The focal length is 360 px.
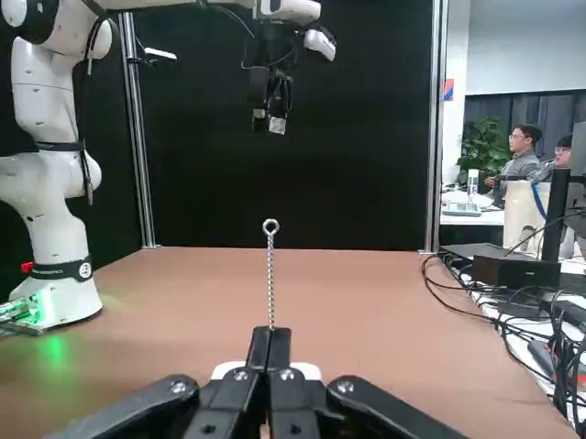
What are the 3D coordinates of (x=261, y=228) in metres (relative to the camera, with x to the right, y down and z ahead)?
(-0.127, 0.037, 1.448)

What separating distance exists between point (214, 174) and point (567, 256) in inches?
52.76

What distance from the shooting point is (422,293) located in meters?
0.970

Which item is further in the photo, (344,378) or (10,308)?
(10,308)

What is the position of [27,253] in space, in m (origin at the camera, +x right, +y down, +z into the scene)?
(-0.707, 0.090, 0.936)

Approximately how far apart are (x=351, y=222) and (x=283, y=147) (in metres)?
0.392

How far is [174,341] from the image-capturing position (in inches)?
29.40

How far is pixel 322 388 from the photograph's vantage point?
105 mm

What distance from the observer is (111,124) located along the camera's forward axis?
1298 millimetres

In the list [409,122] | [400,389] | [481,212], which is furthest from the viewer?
[481,212]

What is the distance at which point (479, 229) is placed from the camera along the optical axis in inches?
76.40

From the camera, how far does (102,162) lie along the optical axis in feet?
4.125

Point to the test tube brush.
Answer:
[270,274]

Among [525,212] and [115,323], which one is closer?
[115,323]

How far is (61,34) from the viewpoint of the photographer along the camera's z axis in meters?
0.677

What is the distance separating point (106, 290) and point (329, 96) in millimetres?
987

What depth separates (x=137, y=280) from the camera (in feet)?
3.637

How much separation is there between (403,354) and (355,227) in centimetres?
73.2
